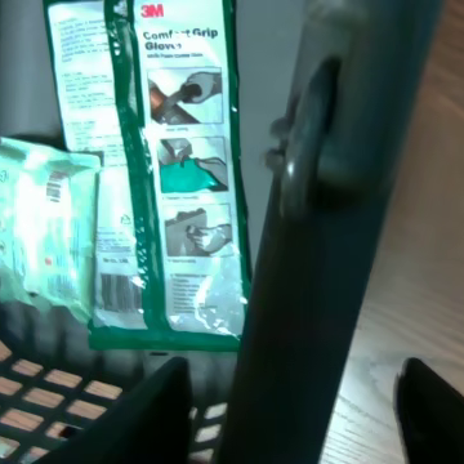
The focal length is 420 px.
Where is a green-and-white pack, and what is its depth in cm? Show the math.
Position in the image: (43, 221)
Opposite edges: (39, 308), (47, 147)
Apparent size = √((47 - 39)² + (308 - 147)²) = 161 px
Actual size ≈ 12.9 cm
Distance = focal length · actual size / apparent size = 420 · 12.9 / 161 = 33.7 cm
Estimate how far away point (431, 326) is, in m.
0.34
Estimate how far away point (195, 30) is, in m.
0.28
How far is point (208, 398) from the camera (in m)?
0.35
